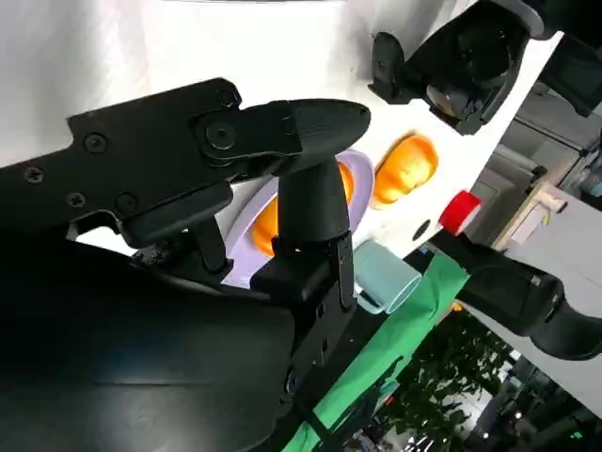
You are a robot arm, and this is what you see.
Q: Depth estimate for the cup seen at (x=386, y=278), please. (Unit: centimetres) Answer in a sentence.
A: The cup seen at (x=386, y=278) has a depth from the camera of 55.1 centimetres.
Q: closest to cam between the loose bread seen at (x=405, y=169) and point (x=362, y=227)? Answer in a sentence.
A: Comparing how far the loose bread seen at (x=405, y=169) and point (x=362, y=227) are from the camera, the nearer is the loose bread seen at (x=405, y=169).
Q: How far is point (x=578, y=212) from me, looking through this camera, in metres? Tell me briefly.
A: Point (x=578, y=212) appears at a camera distance of 2.048 metres.
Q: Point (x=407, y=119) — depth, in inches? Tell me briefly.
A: Point (x=407, y=119) lies at roughly 16.4 inches from the camera.
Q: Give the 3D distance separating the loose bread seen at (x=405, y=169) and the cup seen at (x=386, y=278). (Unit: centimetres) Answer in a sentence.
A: distance from the loose bread seen at (x=405, y=169) to the cup seen at (x=386, y=278) is roughly 18.6 centimetres
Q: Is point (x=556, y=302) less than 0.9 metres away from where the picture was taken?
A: no
